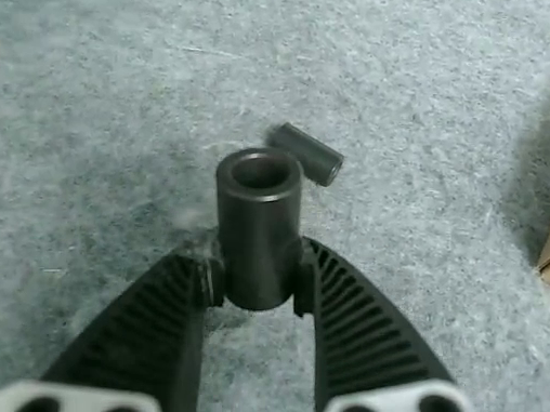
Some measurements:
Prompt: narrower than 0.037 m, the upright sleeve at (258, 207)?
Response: Yes

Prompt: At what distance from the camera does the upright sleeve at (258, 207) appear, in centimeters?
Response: 9.4 cm

